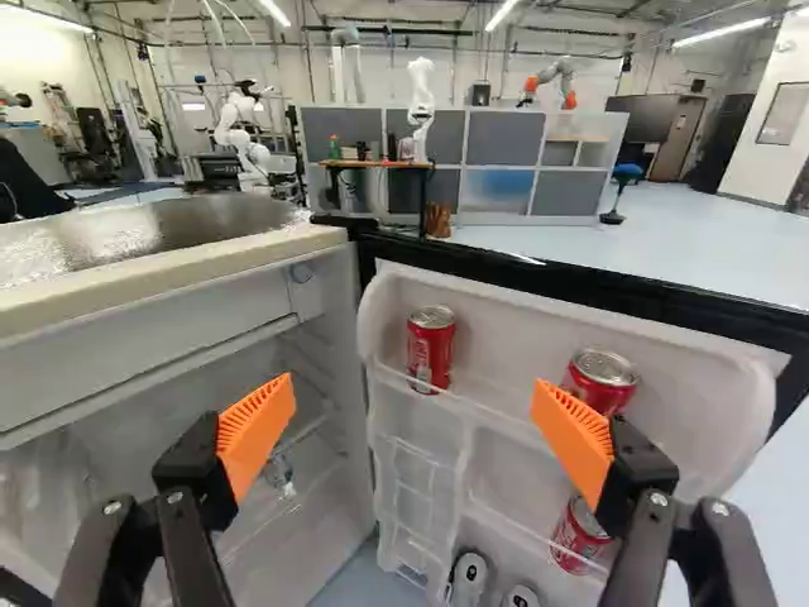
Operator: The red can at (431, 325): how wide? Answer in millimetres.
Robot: 50
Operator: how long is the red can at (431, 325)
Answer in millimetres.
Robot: 93
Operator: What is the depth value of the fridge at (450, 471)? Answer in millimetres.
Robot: 421
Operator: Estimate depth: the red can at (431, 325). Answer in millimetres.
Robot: 337
